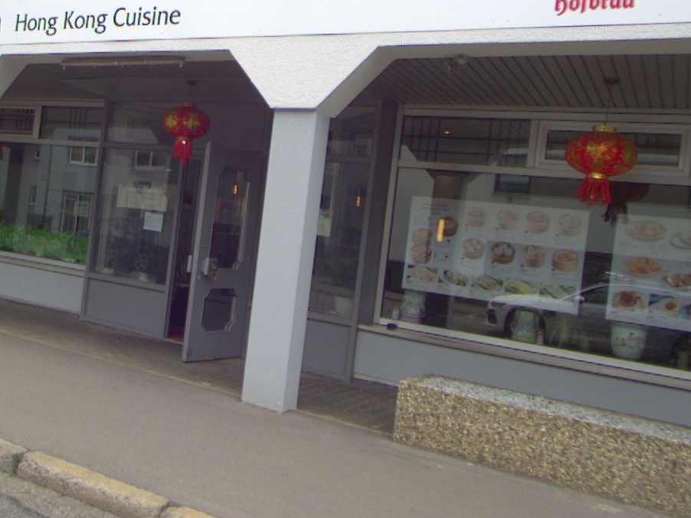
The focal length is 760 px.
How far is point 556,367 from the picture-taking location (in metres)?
7.91

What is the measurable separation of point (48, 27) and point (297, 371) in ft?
14.0

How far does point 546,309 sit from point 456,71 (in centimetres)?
300

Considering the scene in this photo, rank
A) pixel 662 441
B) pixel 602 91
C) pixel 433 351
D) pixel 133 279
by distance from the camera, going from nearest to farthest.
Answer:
pixel 662 441 < pixel 602 91 < pixel 433 351 < pixel 133 279

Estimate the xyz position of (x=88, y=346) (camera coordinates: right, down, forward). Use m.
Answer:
(-2.80, 0.93, 7.96)

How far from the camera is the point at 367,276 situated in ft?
28.5

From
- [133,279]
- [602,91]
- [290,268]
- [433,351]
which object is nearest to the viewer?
[290,268]

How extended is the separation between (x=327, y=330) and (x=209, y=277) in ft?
4.92

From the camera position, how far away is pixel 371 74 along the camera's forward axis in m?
6.35

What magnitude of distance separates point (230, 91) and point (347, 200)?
202cm

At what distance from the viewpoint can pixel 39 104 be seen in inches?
429

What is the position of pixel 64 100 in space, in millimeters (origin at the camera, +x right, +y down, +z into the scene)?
(-4155, -2270, 10706)

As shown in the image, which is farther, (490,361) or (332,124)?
(490,361)

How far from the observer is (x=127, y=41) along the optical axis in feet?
23.0

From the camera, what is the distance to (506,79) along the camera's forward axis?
7.13 meters

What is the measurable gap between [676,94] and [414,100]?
2.48 metres

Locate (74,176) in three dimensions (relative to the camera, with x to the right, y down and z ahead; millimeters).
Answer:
(-6405, -1890, 17189)

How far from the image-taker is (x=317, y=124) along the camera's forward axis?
6.31m

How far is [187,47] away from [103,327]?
4591 millimetres

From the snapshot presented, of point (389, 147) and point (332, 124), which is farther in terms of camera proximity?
point (389, 147)

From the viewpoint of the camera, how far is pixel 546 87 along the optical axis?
808 centimetres

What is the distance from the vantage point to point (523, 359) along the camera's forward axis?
8.00m
